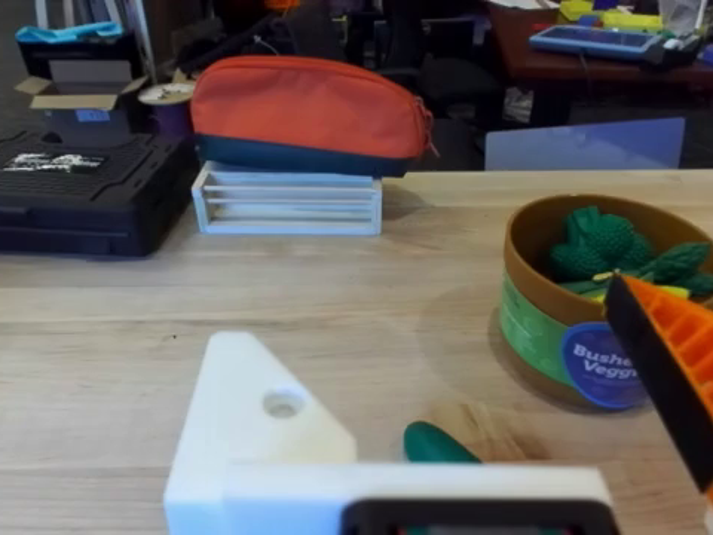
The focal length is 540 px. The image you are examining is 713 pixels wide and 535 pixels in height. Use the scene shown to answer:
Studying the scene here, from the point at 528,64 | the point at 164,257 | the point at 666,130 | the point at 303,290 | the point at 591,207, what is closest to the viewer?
the point at 591,207

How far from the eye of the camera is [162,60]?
2992mm

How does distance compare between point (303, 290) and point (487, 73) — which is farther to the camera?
point (487, 73)

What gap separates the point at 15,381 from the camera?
0.39m

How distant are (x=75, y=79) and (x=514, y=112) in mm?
2342

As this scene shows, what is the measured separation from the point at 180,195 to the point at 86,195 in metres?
0.10

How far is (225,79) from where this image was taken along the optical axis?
0.53 m

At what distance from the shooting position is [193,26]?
3207 mm

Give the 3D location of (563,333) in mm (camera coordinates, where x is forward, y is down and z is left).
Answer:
(330, 40, -126)

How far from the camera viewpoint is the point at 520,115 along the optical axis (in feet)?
9.28

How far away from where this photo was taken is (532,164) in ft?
5.11

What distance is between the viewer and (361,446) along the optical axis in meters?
0.34

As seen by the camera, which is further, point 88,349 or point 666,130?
point 666,130

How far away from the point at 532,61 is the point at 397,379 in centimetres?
130.5

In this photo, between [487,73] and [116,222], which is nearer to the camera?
[116,222]

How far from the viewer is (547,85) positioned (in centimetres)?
149.3

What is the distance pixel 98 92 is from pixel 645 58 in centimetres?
261.4

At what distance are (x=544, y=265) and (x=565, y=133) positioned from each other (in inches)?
49.77

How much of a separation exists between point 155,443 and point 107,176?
29.5cm

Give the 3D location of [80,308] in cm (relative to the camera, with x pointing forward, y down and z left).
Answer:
(45.9, 3.5, 23.4)

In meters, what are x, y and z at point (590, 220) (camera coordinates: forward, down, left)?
(0.388, -0.033, -0.168)

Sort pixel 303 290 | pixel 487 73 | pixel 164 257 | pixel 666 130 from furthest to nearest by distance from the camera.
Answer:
pixel 487 73 → pixel 666 130 → pixel 164 257 → pixel 303 290

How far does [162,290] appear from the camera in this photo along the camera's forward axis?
477mm
